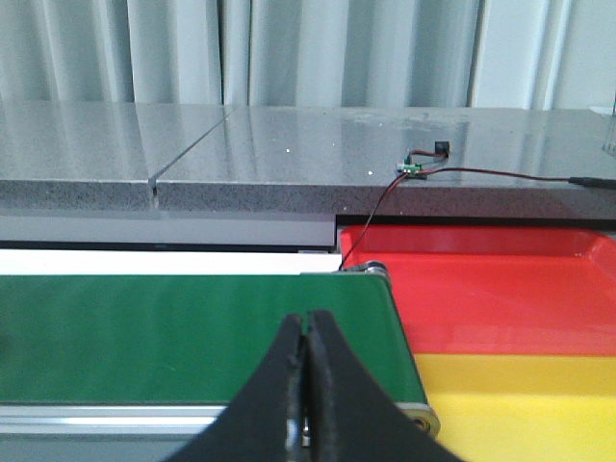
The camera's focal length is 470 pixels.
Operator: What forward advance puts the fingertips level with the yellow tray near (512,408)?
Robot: In the pointing direction, the distance still to close between the jaws and the yellow tray is 19 cm.
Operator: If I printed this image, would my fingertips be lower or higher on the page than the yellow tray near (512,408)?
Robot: In the image, the fingertips appear higher than the yellow tray near (512,408).
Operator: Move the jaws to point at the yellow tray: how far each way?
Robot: You point straight at the yellow tray after moving 15 cm to the right and 19 cm down.
